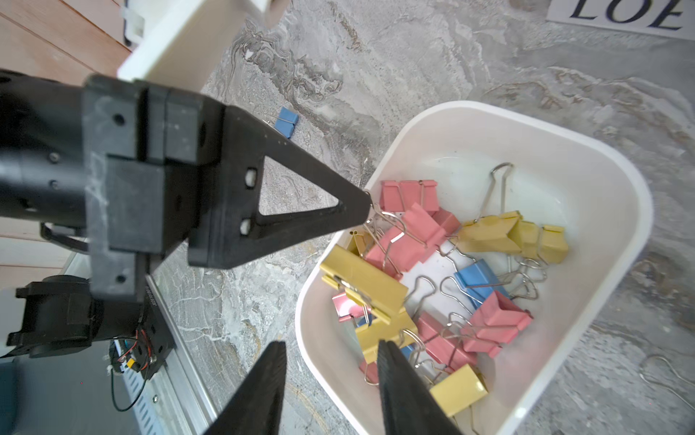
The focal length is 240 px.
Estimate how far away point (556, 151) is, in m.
0.175
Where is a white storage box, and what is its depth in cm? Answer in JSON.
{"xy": [575, 185], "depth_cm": 18.2}
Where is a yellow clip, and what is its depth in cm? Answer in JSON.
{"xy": [462, 388], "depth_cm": 18.8}
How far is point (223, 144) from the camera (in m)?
0.089
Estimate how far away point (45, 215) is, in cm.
9.3
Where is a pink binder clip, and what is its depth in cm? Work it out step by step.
Position in the image: (401, 194)
Edge pixels: (380, 197), (437, 197)
Apparent size = 437 - 380 = 57 px
Physical size ≈ 5.3 cm
Distance = focal length × physical size / apparent size = 240 × 5.3 / 57 = 22.3 cm
